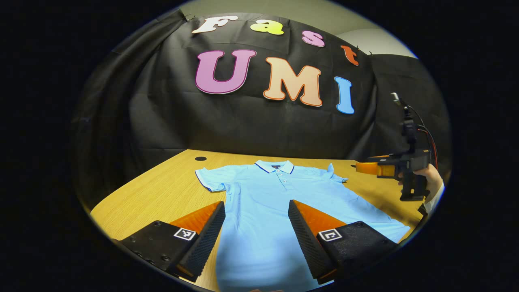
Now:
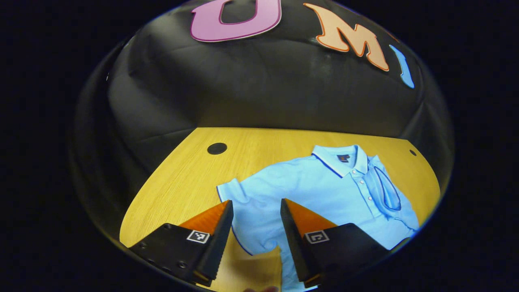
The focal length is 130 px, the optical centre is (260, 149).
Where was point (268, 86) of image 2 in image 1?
[233, 125]
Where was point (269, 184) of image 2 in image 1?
[225, 172]
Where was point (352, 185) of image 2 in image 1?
[276, 176]
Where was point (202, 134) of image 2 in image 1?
[189, 152]
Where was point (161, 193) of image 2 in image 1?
[164, 172]
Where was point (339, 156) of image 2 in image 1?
[272, 165]
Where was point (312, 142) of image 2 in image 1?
[258, 160]
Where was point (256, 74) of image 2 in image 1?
[228, 118]
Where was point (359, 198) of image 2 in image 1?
[279, 181]
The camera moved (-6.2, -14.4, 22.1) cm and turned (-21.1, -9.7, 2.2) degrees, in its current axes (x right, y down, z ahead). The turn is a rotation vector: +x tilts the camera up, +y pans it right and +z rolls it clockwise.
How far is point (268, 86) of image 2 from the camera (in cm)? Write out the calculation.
Same point in image 1: (233, 125)
Lens distortion: too large to triangulate
Depth by eye ≈ 32.1 cm
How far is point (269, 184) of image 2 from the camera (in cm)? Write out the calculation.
Same point in image 1: (225, 172)
Lens distortion: too large to triangulate
Depth by eye ≈ 23.0 cm
